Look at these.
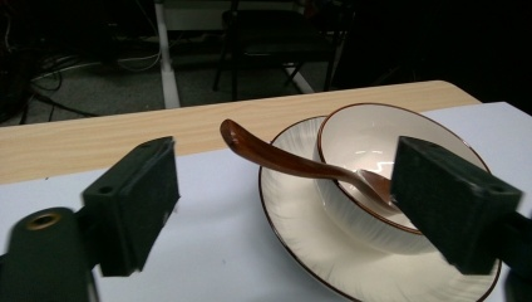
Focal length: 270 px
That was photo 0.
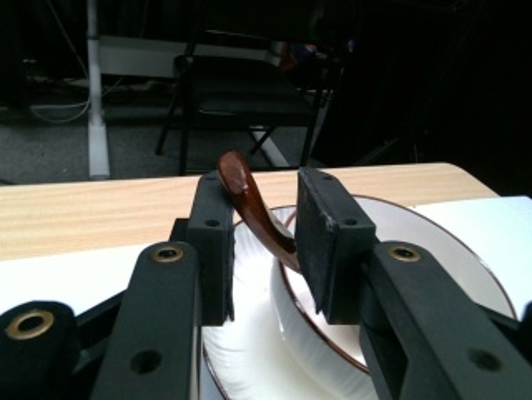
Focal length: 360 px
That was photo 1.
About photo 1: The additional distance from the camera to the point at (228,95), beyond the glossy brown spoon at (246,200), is 94.1 cm.
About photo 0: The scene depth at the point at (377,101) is 41.2 cm.
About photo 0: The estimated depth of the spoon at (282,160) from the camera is 11.9 cm.
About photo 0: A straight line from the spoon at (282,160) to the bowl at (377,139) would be 13.0 cm long.
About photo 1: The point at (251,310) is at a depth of 21.4 cm.
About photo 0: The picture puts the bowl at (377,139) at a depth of 21.9 cm.
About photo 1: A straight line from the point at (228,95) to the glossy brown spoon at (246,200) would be 99.4 cm long.
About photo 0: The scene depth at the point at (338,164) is 20.5 cm.
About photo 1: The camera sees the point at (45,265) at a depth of 21.3 cm.
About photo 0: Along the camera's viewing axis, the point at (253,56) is 97.4 cm out.
